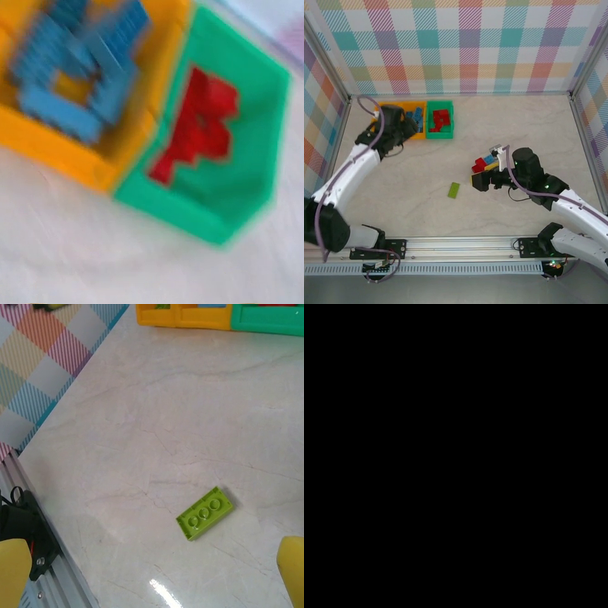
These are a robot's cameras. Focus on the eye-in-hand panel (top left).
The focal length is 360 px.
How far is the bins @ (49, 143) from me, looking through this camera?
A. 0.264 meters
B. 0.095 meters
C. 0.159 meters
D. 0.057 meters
A
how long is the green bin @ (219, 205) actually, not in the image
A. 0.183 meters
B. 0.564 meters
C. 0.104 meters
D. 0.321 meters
A
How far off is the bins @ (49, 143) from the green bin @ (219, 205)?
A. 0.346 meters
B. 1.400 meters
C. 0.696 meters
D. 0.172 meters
D
